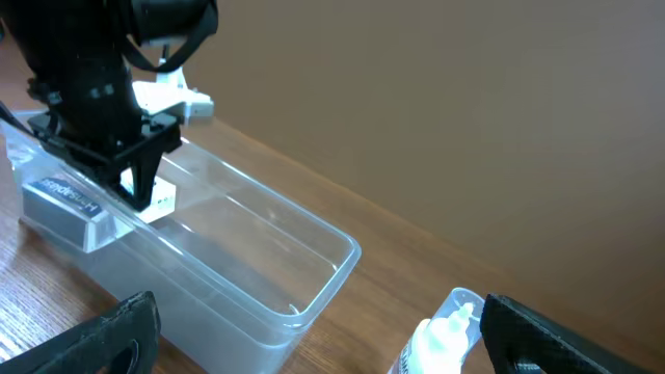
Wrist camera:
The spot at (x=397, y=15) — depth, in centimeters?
53.3

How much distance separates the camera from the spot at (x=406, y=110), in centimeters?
57.2

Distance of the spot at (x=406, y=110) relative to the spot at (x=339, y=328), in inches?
14.8

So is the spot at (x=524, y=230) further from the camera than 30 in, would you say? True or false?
false

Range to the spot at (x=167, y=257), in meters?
0.227

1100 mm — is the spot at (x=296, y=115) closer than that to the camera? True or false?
true

